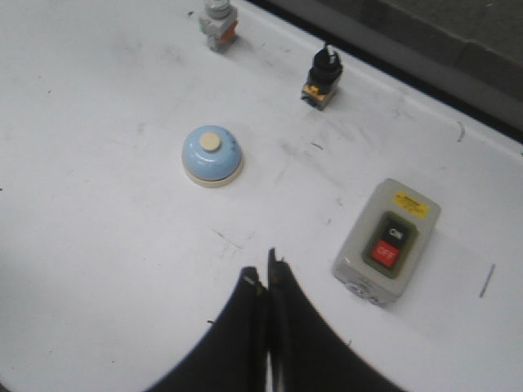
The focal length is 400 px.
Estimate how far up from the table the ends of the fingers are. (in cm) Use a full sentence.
The tool tip's height over the table is 26.0 cm.
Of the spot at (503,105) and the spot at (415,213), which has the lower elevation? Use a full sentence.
The one that's lower is the spot at (503,105).
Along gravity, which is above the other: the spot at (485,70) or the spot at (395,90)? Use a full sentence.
Of the spot at (485,70) and the spot at (395,90), the spot at (485,70) is higher.
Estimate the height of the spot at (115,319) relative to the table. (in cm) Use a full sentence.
Measured up from the table, the spot at (115,319) is at 0.0 cm.
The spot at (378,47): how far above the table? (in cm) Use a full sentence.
The spot at (378,47) is 2.0 cm above the table.
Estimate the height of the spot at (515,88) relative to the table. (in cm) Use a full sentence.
Relative to the table, the height of the spot at (515,88) is 6.6 cm.
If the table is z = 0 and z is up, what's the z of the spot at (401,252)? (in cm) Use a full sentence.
The spot at (401,252) is 5.4 cm above the table.
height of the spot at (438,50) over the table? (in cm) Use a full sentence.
Relative to the table, the height of the spot at (438,50) is 6.8 cm.
